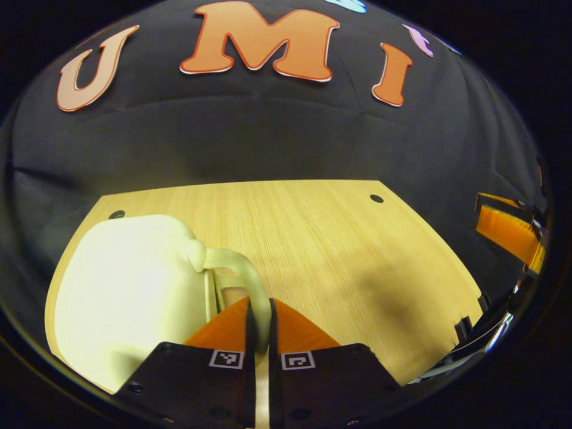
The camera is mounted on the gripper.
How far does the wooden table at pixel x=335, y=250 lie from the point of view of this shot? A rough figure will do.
44 centimeters
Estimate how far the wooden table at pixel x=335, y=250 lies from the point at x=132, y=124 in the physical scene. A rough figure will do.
65 centimeters
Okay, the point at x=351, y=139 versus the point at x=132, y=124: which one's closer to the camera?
the point at x=132, y=124
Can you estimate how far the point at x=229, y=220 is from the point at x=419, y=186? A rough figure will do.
100 centimeters
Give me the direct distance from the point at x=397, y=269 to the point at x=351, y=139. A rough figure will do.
47 centimeters
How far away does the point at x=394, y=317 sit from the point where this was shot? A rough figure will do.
29 centimeters
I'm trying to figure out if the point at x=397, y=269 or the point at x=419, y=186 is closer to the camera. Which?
the point at x=397, y=269
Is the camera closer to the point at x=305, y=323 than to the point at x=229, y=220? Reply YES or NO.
YES
